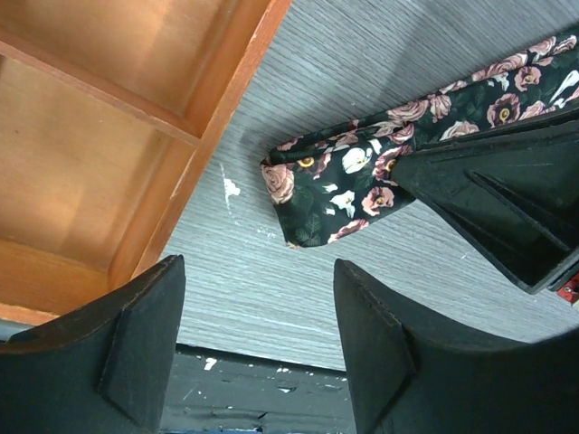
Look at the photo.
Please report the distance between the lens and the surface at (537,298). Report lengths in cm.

36.1 centimeters

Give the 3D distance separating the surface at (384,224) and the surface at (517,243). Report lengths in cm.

9.3 centimeters

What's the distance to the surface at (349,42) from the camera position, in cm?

19.4 centimeters

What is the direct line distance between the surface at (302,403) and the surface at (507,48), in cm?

27.3 centimeters

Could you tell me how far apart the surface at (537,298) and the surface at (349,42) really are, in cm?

29.9 centimeters

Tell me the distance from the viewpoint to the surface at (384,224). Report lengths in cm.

25.3 centimeters

